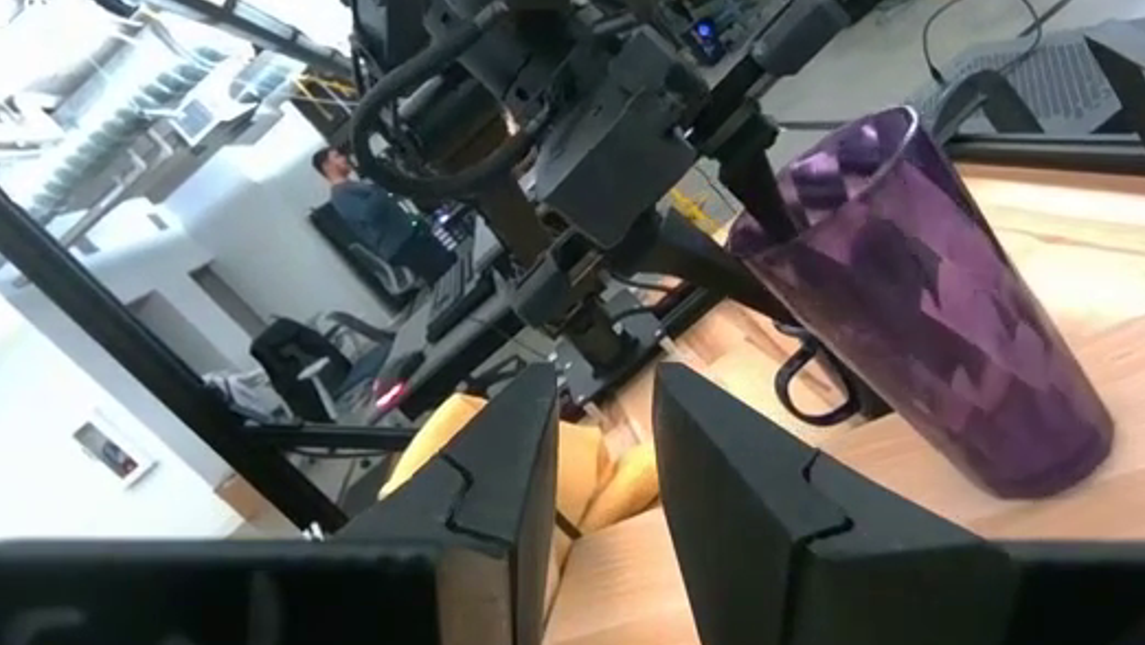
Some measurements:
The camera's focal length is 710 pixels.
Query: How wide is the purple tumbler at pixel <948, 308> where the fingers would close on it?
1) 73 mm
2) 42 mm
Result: 1) 73 mm
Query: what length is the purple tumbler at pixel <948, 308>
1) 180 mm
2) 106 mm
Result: 1) 180 mm
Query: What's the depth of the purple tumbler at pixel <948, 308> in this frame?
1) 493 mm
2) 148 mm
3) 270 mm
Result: 3) 270 mm
